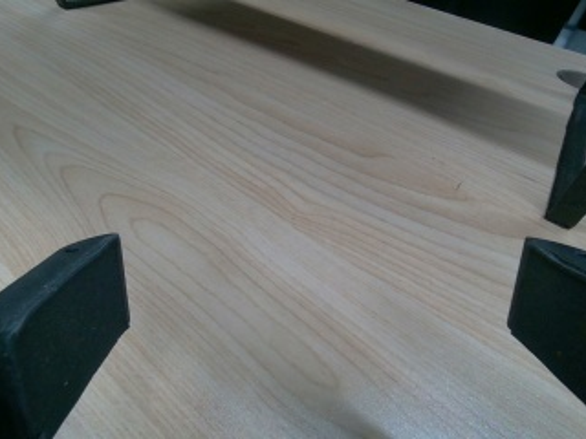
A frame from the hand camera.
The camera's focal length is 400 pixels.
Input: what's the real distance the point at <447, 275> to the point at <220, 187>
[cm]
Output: Around 10.3cm.
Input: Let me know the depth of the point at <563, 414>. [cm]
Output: Around 12.7cm.
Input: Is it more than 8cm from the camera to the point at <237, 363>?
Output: Yes.
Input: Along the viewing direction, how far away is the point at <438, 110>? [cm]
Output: Around 26.0cm.
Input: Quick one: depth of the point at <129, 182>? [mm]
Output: Around 173mm.
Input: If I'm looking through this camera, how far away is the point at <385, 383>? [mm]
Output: Around 126mm.
